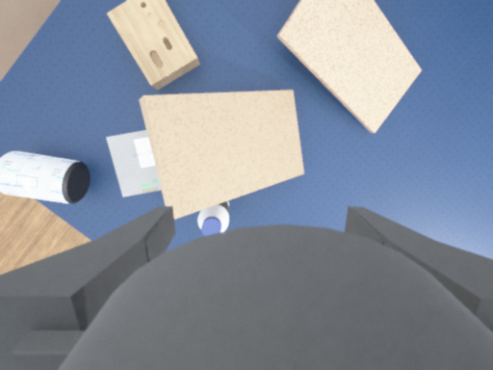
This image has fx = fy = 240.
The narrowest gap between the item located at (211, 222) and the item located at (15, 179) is 21 cm.
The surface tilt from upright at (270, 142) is 56 deg.
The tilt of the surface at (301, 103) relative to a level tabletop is 0 deg.
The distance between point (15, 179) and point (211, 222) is 31 cm.
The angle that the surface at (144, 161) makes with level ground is 0 deg.
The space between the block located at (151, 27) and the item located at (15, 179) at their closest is 18 cm.
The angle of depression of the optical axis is 79 deg.
